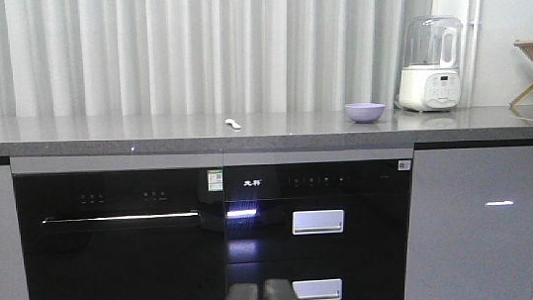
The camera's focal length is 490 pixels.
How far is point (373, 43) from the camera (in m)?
2.02
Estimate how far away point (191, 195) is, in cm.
144.6
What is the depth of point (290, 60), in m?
2.01
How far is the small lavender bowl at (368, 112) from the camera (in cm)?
155.4
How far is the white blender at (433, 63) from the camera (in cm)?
187.1
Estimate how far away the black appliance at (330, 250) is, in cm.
158.4
